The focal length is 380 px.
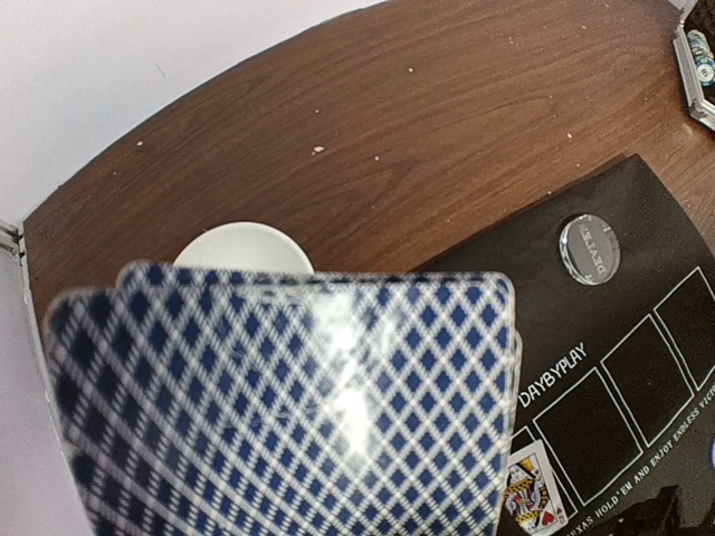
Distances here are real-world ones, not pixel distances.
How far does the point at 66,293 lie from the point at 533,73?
559 mm

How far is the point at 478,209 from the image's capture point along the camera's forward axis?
1.005 feet

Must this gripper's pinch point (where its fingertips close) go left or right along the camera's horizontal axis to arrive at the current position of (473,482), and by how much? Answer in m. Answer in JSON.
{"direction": "right", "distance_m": 0.016}

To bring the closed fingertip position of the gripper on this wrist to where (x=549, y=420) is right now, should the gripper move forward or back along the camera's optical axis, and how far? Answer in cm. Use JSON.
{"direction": "forward", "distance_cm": 15.9}

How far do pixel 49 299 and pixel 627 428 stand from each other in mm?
572

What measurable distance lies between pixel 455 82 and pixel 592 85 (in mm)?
174

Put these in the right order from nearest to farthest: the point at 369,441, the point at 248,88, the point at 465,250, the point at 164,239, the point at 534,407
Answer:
the point at 369,441 → the point at 534,407 → the point at 465,250 → the point at 164,239 → the point at 248,88

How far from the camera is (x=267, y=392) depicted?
0.157ft

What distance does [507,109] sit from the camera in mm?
336

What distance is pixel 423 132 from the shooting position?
331 millimetres

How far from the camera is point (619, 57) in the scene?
0.363 m

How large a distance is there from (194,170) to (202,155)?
0.018m

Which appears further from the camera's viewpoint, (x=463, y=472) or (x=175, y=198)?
(x=175, y=198)

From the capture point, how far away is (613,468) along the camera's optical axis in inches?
9.36

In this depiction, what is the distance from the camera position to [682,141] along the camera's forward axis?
324 millimetres

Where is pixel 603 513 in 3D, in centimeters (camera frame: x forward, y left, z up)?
(22.7, -19.5, -19.5)

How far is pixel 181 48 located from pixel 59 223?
241mm

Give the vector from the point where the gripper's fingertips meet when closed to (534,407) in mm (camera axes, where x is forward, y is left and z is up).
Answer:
(163, -126, -46)

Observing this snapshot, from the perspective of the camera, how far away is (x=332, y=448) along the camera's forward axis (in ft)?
0.164

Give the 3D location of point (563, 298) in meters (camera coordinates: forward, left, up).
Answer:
(0.277, -0.159, -0.017)

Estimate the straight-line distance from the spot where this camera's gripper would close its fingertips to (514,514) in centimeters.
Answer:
21.9

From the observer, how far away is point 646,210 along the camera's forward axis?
0.946 ft

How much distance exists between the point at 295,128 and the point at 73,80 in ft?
0.837

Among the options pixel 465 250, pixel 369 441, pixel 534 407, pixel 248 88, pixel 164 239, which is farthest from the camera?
pixel 248 88

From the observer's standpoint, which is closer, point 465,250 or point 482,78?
point 465,250

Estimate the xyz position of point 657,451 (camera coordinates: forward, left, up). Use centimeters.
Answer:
(23.7, -25.2, -15.1)

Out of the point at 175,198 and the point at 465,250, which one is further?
the point at 175,198
